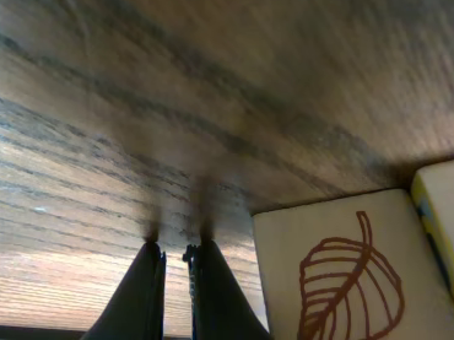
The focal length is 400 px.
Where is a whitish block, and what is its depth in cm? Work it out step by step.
Location: (355, 289)
Edges: (263, 293), (434, 263)
Size in pixels = √((434 − 263)² + (293 − 263)²) = 174 px
Actual size ≈ 2.7 cm
Depth = focal length × actual size ÷ size in pixels = 400 × 2.7 ÷ 174 = 6.2 cm
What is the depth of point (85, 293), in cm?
13.9
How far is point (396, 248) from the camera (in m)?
0.07
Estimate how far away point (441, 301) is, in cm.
6.0
